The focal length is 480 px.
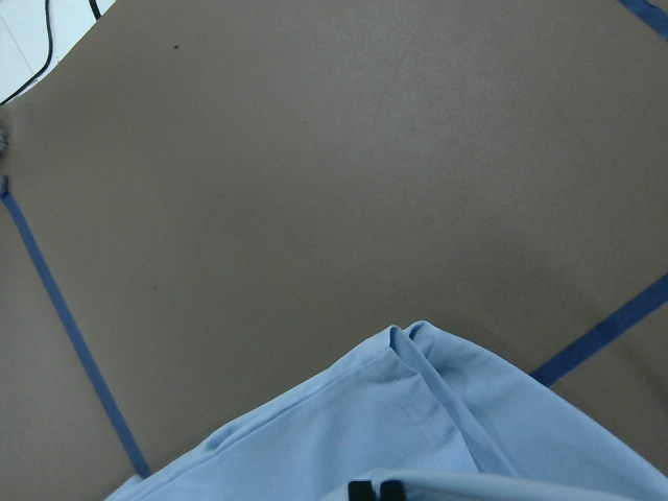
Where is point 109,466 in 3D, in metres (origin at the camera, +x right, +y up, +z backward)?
(-0.151, -0.145, -0.322)

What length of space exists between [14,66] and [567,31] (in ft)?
1.98

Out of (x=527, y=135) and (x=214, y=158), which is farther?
(x=214, y=158)

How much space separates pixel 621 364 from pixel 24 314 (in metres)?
0.40

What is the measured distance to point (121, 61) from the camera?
1.219 feet

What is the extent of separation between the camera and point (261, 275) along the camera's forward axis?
30.5 centimetres

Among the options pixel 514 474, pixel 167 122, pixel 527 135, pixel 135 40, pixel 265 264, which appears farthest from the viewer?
pixel 135 40

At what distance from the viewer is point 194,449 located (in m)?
0.30

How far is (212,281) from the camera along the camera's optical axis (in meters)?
0.32

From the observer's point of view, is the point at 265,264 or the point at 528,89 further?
the point at 265,264

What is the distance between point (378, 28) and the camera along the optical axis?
30.3 cm

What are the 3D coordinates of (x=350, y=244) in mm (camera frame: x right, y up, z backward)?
(9, 3, -288)

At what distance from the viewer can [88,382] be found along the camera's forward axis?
1.107 ft

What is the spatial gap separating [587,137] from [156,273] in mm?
278

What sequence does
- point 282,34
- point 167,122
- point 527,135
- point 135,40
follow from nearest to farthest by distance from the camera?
point 527,135 → point 282,34 → point 167,122 → point 135,40

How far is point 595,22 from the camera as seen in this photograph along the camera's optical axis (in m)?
0.26

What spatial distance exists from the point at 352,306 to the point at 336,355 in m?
0.03

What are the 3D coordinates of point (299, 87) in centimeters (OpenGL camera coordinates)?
(-2.4, 10.6, -31.6)

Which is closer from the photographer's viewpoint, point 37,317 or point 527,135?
point 527,135

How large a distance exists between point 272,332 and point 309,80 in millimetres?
163

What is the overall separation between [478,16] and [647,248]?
160mm

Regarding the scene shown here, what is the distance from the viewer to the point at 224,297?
1.021 feet

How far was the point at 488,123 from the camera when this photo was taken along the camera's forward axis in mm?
271
